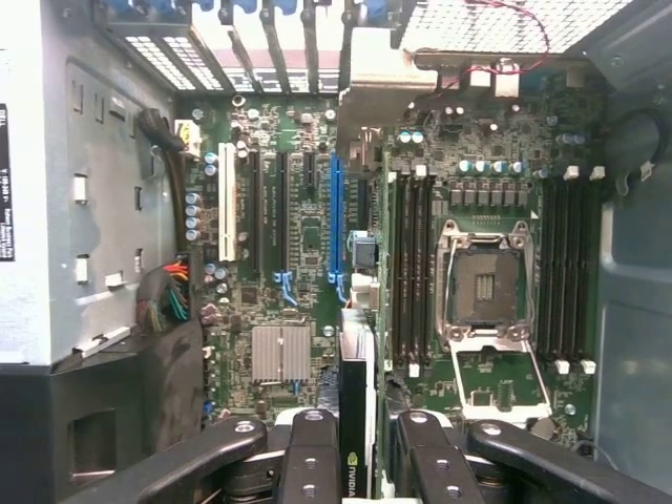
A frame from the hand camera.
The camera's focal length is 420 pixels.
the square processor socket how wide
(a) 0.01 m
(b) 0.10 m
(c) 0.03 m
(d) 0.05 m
d
